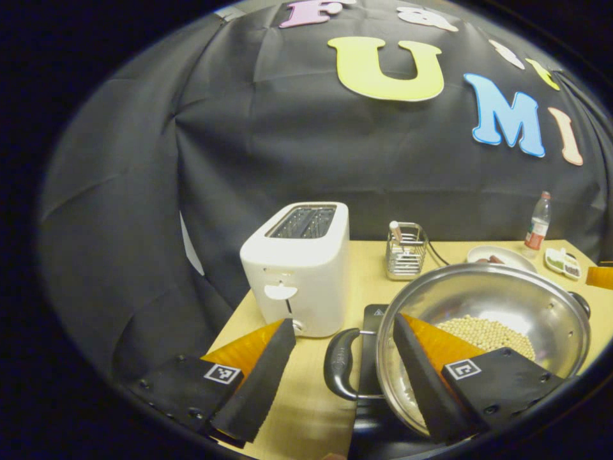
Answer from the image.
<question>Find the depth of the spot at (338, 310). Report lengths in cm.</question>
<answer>26.6 centimeters</answer>
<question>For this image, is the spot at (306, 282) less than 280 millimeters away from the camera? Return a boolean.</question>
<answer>true</answer>
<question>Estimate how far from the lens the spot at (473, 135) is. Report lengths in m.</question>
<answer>0.389 meters</answer>
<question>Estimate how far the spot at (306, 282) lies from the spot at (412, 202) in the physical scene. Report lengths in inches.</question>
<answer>17.6 inches</answer>
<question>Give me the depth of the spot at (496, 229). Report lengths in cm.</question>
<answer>45.8 centimeters</answer>
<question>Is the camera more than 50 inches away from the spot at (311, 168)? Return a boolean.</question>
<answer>false</answer>
